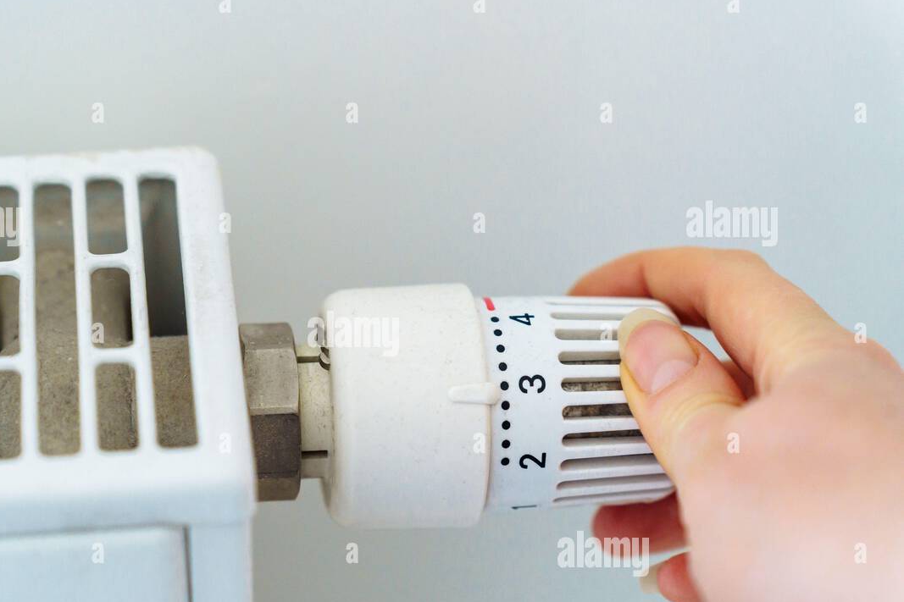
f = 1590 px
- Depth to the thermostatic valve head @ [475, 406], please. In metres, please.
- 0.309 m
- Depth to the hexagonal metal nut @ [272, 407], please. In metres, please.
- 0.310 m
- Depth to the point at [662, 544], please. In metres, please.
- 0.394 m
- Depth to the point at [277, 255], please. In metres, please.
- 0.407 m
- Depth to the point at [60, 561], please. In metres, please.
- 0.274 m
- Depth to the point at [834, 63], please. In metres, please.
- 0.422 m
